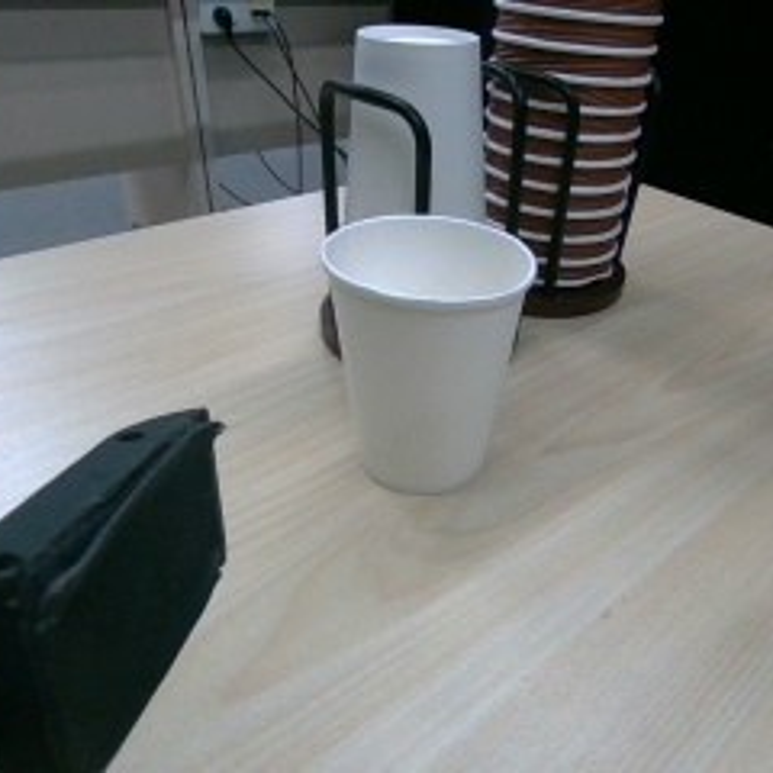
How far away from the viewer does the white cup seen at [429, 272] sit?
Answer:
Roughly 28.0 cm from the viewpoint.
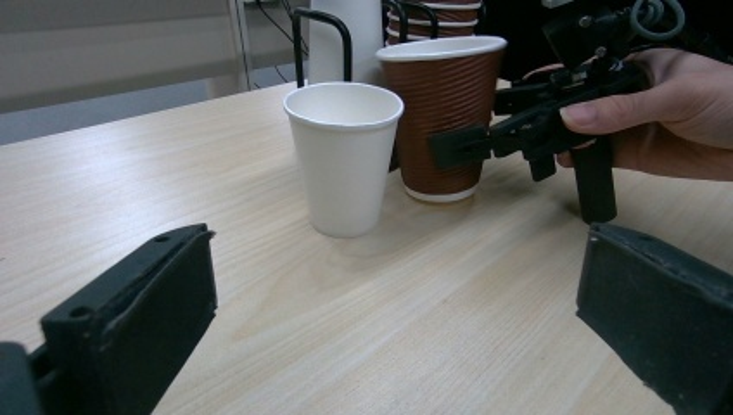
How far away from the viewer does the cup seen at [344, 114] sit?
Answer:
Roughly 27.3 cm from the viewpoint.
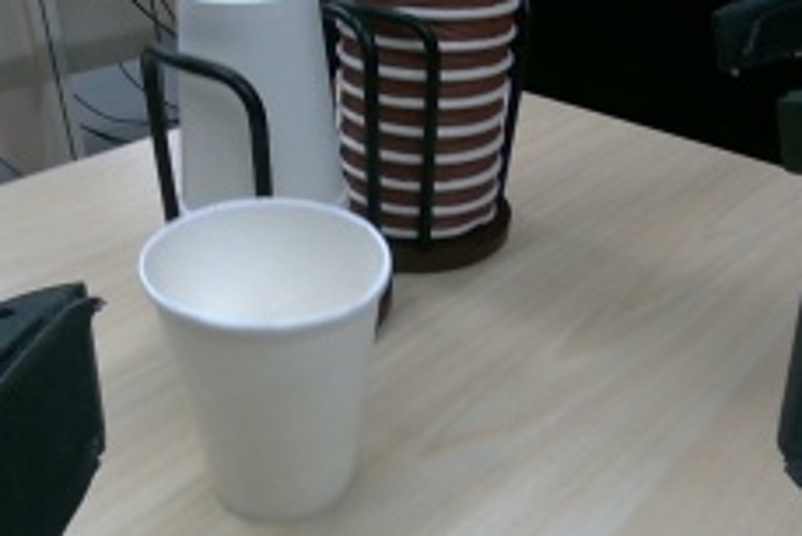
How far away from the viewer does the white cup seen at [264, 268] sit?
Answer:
Roughly 26.6 cm from the viewpoint.
